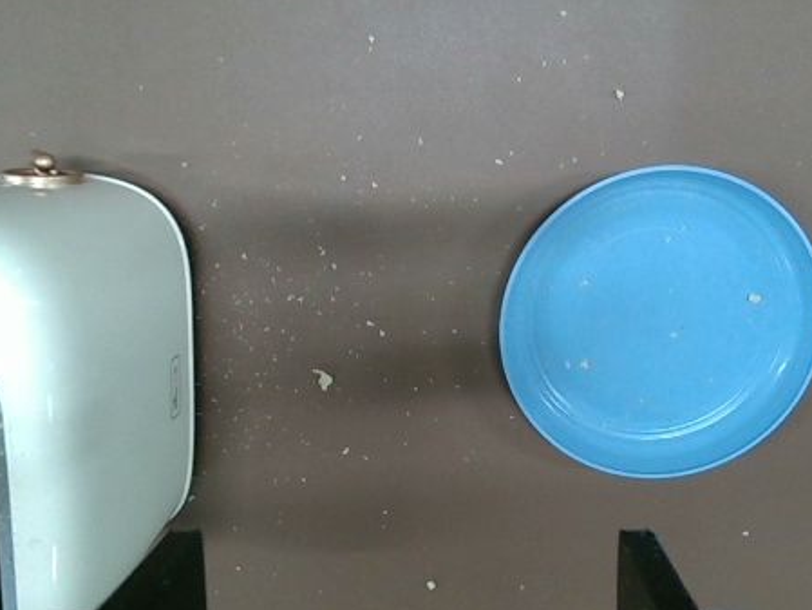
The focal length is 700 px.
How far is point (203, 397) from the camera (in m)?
0.45
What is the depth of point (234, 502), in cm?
47.1
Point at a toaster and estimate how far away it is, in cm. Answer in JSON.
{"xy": [37, 366], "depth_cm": 28.1}
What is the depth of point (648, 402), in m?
0.45
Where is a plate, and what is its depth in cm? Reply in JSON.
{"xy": [662, 308], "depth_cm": 44.0}
